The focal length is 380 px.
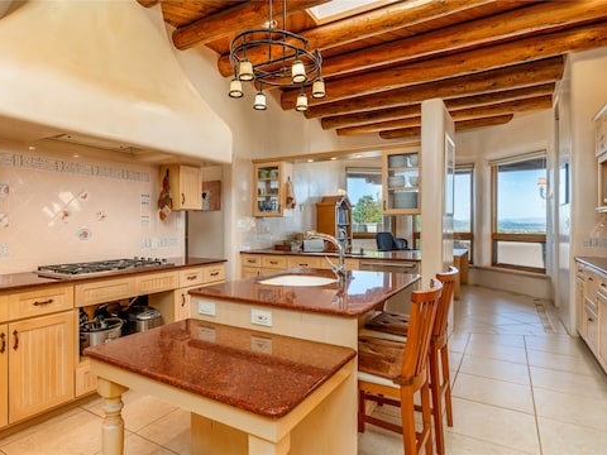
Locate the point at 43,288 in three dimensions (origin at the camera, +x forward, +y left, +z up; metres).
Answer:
(2.34, 1.71, -0.40)

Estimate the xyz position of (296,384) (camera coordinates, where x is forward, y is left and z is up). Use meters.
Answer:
(1.24, 0.03, -0.52)

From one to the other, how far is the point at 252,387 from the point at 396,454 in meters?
1.41

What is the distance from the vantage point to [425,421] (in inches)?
76.7

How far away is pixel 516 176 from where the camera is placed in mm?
7471

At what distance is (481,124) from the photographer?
7.45 metres

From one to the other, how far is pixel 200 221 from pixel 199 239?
249mm

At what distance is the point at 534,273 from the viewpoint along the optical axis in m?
6.96

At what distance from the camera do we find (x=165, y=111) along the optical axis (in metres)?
3.01

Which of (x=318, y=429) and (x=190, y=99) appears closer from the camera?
(x=318, y=429)

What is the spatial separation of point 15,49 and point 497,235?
25.8ft

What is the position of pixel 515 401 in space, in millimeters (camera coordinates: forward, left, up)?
(2878, -1519, -1260)

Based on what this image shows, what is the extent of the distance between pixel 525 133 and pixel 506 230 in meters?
1.80

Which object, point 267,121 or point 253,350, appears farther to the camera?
point 267,121

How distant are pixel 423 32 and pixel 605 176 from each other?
7.63 ft

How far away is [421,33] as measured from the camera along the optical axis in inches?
162

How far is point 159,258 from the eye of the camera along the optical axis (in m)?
3.95

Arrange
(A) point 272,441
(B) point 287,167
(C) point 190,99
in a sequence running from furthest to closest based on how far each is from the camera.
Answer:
1. (B) point 287,167
2. (C) point 190,99
3. (A) point 272,441

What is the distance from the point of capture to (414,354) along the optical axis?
165 centimetres

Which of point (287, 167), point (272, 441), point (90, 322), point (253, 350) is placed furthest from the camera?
point (287, 167)

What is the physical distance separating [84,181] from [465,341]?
4.19 meters

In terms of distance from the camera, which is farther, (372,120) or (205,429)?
(372,120)

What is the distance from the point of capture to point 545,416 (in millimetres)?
2671
